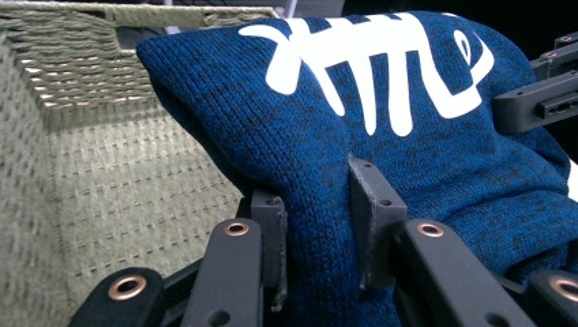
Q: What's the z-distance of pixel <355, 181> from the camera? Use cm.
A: 8.7 cm
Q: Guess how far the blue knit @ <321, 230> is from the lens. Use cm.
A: 8.1 cm
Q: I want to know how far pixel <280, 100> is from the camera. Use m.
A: 0.085 m
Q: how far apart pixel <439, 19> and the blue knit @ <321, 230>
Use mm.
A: 153 mm
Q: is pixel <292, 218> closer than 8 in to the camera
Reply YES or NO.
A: YES
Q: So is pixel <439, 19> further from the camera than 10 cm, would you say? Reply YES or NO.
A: YES
